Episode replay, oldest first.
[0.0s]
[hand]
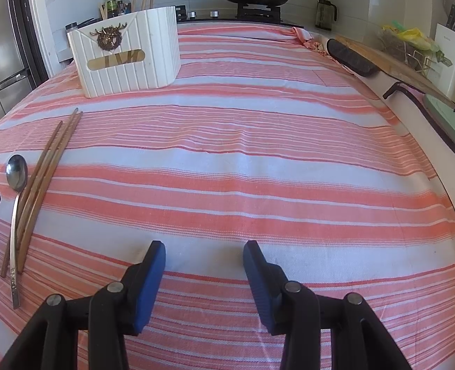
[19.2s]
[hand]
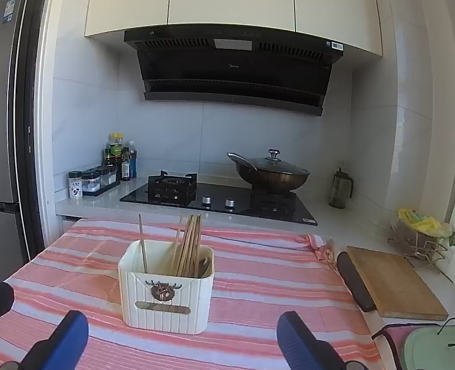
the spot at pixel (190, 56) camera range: 1.110 m
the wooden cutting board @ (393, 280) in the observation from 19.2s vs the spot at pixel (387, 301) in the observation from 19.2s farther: the wooden cutting board @ (393, 280) in the observation from 19.2s
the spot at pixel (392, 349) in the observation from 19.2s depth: 0.336 m
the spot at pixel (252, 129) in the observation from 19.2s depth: 1.360 m
